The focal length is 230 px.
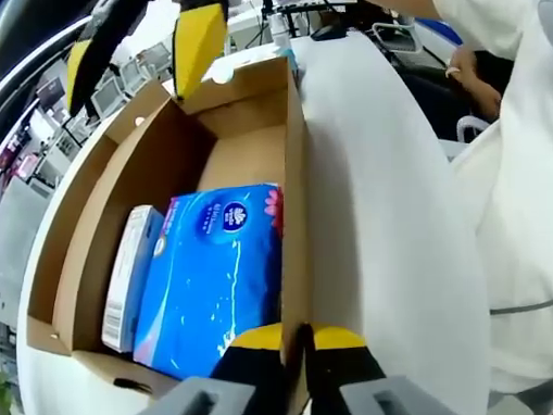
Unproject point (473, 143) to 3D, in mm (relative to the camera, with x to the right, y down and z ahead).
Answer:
(237, -85, 196)

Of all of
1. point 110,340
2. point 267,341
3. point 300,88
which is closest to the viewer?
point 267,341

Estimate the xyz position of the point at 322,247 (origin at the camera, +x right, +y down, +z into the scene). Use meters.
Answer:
(0.037, 0.032, 0.183)

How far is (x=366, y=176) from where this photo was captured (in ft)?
0.687

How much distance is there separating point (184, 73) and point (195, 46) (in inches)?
0.53

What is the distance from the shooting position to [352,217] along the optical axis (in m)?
0.190

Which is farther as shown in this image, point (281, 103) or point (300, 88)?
point (300, 88)

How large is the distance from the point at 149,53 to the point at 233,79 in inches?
163.48

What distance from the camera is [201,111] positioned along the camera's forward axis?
10.48 inches

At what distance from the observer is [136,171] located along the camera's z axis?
0.193m

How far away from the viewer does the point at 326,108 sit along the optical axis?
0.956 feet

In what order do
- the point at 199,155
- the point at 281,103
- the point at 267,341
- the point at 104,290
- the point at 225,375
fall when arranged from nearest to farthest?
the point at 225,375
the point at 267,341
the point at 104,290
the point at 281,103
the point at 199,155

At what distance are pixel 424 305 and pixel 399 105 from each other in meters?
0.255

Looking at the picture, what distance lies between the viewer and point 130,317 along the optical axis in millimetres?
127

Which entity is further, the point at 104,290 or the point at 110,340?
the point at 104,290

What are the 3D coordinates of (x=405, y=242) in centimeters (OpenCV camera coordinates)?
(10.4, 2.7, 16.3)

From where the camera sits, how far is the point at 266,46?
58.0 centimetres

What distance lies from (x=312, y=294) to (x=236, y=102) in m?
0.229

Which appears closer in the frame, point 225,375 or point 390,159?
point 225,375

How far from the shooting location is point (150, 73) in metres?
2.897

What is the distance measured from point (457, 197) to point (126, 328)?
29.9 centimetres

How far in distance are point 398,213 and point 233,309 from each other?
15.3cm

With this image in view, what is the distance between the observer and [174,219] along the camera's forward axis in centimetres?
16.1
